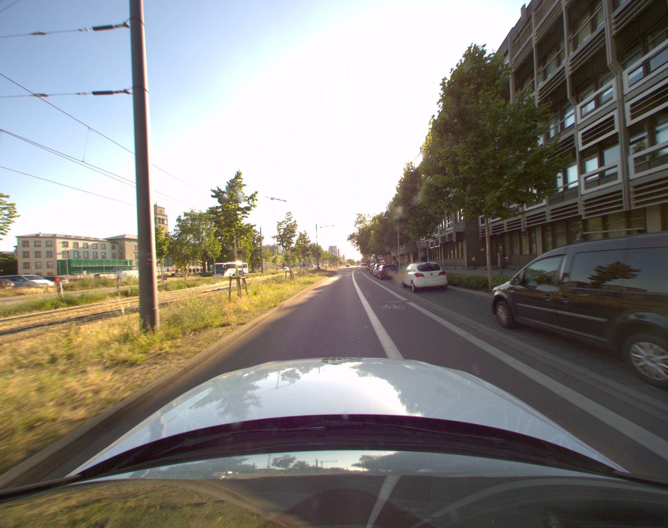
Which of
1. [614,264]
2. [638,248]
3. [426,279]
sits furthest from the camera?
[426,279]

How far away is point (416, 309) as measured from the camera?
27.9 ft

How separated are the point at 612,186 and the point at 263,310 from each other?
1917 centimetres

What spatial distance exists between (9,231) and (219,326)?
14.6 m

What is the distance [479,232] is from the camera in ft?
87.2

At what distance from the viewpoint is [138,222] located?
5.63 metres

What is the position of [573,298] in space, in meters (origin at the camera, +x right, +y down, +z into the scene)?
(3.66, 0.55, 3.90)

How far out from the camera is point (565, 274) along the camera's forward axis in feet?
13.5

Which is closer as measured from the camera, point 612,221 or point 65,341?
point 65,341

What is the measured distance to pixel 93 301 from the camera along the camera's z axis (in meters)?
13.7

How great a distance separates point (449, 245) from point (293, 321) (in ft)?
97.6

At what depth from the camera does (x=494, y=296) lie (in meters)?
5.94

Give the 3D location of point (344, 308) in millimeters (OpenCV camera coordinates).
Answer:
(203, 1614, 8911)

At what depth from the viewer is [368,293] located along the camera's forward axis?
1341 centimetres

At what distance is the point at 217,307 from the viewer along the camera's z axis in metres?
7.16

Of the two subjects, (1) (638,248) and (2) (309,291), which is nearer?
(1) (638,248)

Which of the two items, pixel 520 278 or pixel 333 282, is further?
pixel 333 282

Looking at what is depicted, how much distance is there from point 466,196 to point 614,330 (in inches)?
323

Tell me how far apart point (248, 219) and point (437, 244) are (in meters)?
28.4

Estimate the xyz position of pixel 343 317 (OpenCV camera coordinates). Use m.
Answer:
(0.15, 1.60, 7.35)

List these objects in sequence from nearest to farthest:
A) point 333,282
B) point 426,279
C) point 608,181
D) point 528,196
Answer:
point 528,196 < point 426,279 < point 608,181 < point 333,282

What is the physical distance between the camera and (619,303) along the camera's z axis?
3.23 m

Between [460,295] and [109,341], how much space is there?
447 inches
